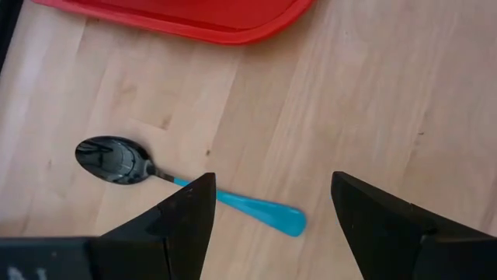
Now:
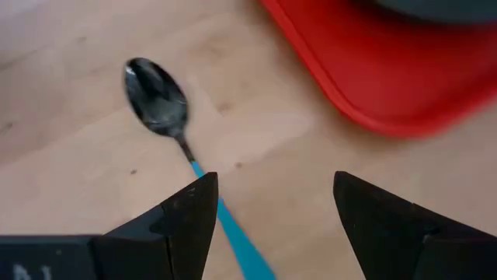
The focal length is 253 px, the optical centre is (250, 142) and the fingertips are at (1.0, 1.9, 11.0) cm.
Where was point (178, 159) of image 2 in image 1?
[165, 186]
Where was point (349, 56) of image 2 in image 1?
out of view
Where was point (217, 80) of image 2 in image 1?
[146, 108]
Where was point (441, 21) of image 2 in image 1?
out of view
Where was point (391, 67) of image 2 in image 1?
out of view
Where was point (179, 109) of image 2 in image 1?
[135, 152]
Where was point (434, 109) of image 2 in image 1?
out of view
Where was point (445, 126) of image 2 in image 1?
out of view
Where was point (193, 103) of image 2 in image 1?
[145, 139]
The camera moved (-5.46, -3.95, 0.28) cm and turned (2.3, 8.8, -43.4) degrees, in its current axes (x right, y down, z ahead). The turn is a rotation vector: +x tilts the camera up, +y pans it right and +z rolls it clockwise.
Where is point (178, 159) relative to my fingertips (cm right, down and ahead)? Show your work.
Same point in image 1: (165, 186)
Lens distortion: small
With the camera's turn undone = (165, 186) rotated by (-2.3, -8.8, 43.4) degrees = (111, 108)
Shift in x = 111 - 178 = -67 px
Pixels from centre = 111 - 250 = -139 px
Depth = (focal length × move right - pixels from centre × move ahead) / shift = (253 × (-5.46) - (-139) × 0.28) / (-67) = (-1381.38 - (-38.92)) / (-67) = -1342.46 / (-67) = 20.0 cm
Right of the camera = (x - centre x) × depth / focal length = (178 - 250) × 20.0 / 253 = -5.7 cm
Down from the camera = (y - centre y) × depth / focal length = (159 - 142) × 20.0 / 253 = 1.3 cm
From the fingertips = (right, down, depth) - fingertips = (-5.7, 1.3, 20.0) - (1.0, 1.9, 11.0) = (-6.7, -0.6, 9.0) cm
Between the fingers? no
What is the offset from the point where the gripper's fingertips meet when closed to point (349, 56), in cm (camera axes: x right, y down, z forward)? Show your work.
Same point in image 1: out of view, so can't triangulate
Estimated depth ≈ 21.8 cm
Right of the camera = (x - centre x) × depth / focal length = (349 - 250) × 21.8 / 253 = 8.5 cm
Down from the camera = (y - centre y) × depth / focal length = (56 - 142) × 21.8 / 253 = -7.4 cm
From the fingertips = (right, down, depth) - fingertips = (8.5, -7.4, 21.8) - (1.0, 1.9, 11.0) = (7.5, -9.3, 10.8) cm
Between the fingers? no
